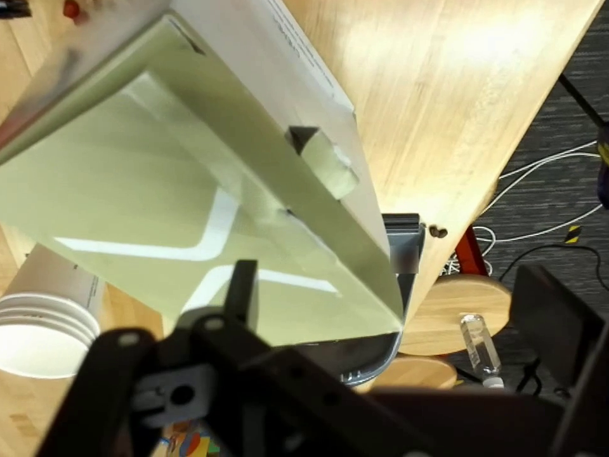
depth at the point at (301, 268)	18.7cm
the point at (497, 147) distance from lens	36.6cm
the point at (365, 274) depth (from camera)	19.3cm
